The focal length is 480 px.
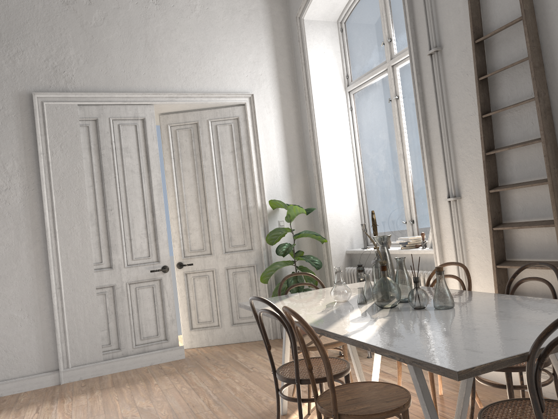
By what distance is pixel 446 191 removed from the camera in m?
3.82

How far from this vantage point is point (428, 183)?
3994 millimetres

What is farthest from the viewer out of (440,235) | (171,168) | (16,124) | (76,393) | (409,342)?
(171,168)

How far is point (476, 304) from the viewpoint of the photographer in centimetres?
246

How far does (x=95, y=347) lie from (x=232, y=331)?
154 cm

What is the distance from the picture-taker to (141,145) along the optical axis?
5326mm

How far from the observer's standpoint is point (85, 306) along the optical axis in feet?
16.2

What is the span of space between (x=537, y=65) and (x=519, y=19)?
315mm

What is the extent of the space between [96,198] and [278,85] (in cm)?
254

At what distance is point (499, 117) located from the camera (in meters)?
3.29

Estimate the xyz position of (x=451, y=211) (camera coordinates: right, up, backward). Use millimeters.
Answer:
(1335, 18, -3742)

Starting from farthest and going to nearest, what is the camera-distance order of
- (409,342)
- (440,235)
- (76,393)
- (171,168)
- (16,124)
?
(171,168)
(16,124)
(76,393)
(440,235)
(409,342)

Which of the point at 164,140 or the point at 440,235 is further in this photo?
the point at 164,140

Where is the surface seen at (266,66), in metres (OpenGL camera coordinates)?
(-0.15, 1.80, -5.93)

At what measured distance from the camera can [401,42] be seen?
4927 mm

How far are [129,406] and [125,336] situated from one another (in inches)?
51.5

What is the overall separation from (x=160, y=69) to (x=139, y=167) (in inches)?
44.9

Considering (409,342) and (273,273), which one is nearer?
(409,342)

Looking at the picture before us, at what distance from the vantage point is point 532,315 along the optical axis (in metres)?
2.08

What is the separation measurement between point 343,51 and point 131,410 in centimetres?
453

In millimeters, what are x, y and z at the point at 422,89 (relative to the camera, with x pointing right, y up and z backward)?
(1173, 1020, -3964)

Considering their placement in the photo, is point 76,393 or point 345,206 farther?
point 345,206

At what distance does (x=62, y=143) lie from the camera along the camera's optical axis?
196 inches
